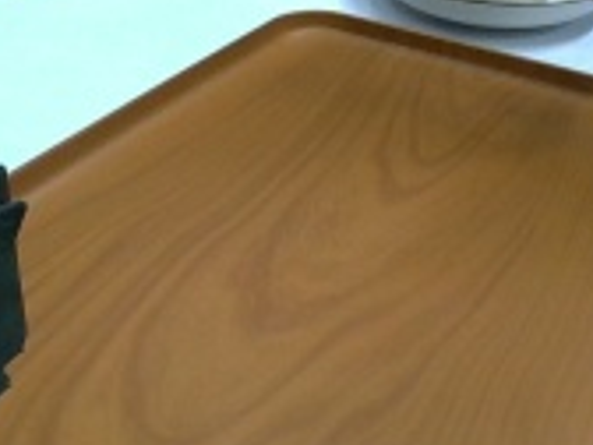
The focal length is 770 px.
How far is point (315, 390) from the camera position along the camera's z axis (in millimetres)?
256

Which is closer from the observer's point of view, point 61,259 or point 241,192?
point 61,259

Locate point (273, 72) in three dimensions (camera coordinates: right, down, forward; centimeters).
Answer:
(-1.3, -8.7, 44.0)

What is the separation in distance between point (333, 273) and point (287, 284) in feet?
0.062

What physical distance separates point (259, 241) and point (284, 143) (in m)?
0.079

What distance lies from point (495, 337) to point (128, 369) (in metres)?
0.129

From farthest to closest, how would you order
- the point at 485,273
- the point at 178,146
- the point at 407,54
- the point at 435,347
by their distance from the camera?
1. the point at 407,54
2. the point at 178,146
3. the point at 485,273
4. the point at 435,347

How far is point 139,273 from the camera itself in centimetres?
30.1

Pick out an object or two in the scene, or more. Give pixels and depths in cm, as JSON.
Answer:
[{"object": "tray", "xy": [368, 263], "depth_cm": 30.6}]

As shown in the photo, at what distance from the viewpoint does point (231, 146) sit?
14.83 inches

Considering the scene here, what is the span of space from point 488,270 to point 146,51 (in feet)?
0.874

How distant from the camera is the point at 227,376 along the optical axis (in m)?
0.260

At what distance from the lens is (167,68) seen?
0.451m

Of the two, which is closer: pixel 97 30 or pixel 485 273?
pixel 485 273

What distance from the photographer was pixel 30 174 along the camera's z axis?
1.125ft

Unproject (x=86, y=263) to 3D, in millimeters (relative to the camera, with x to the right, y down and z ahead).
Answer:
(-82, 16, 306)

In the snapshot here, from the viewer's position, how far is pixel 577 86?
0.421 metres

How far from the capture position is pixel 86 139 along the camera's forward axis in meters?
0.366
